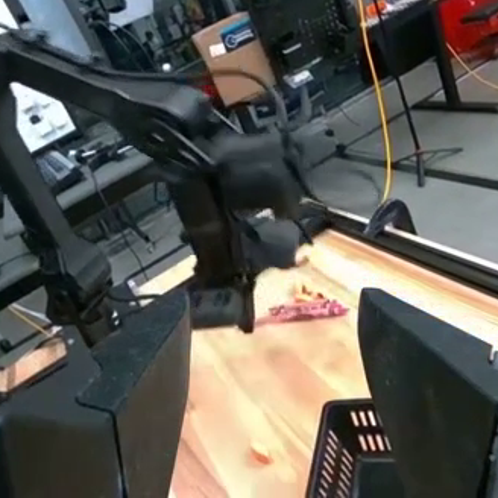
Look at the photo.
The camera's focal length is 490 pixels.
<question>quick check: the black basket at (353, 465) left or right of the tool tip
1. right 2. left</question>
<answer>1</answer>
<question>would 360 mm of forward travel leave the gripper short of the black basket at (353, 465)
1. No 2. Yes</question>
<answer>1</answer>
